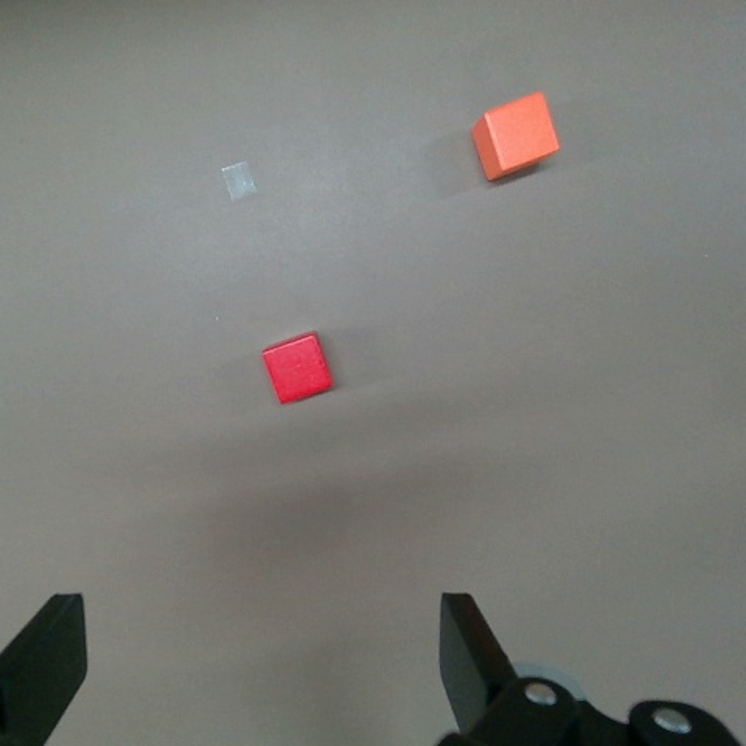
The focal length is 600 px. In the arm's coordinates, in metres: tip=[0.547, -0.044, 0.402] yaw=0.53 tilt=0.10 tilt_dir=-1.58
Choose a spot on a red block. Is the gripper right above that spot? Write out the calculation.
Red block: pixel (294, 361)
Where the gripper would land: (311, 378)
Error right in the picture ~ -0.014 m
Error up in the picture ~ 0.015 m
Picture right, in the arm's axes = (cos(yaw), sin(yaw)) = (cos(0.53), sin(0.53)) = (0.863, 0.506)
Picture up, in the arm's axes = (-sin(yaw), cos(yaw)) = (-0.506, 0.863)
Move = error right * picture right + error up * picture up = -0.014 * (0.863, 0.506) + 0.015 * (-0.506, 0.863) = (-0.020, 0.006) m
Target = tip + move = (0.547, -0.044) + (-0.020, 0.006) = (0.527, -0.038) m
Length of the move = sqrt((-0.020)**2 + 0.006**2) = 0.021 m
Lined up (within 0.02 m)? 0.021 >= 0.02, so no
